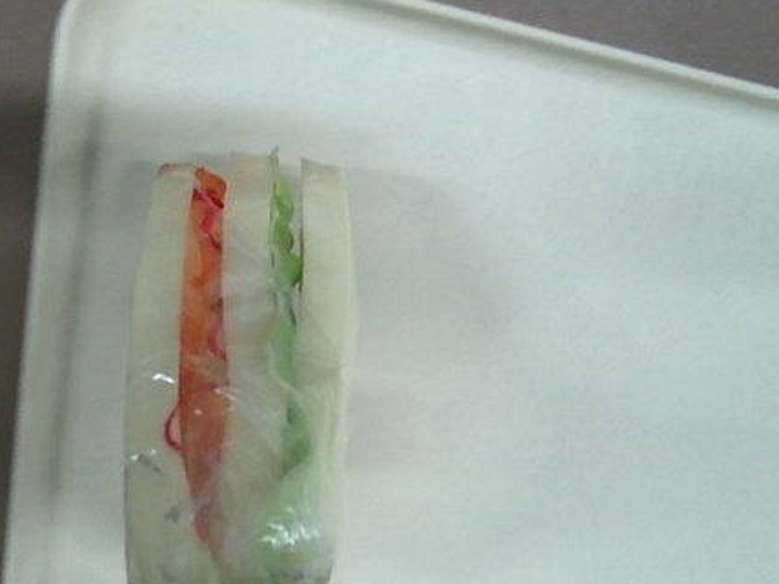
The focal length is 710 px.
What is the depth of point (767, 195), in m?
0.243
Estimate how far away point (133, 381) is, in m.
0.128
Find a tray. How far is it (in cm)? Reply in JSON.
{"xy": [630, 308], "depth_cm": 25.1}
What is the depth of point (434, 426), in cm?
26.0
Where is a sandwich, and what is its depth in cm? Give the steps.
Pixel: (239, 435)
Opposite edges: (124, 431), (342, 446)
Size in pixels = sqrt((342 - 124)**2 + (446 - 431)**2) = 219 px
True size ~ 3.9 cm
Depth = focal length * true size / size in pixels = 710 * 3.9 / 219 = 12.6 cm
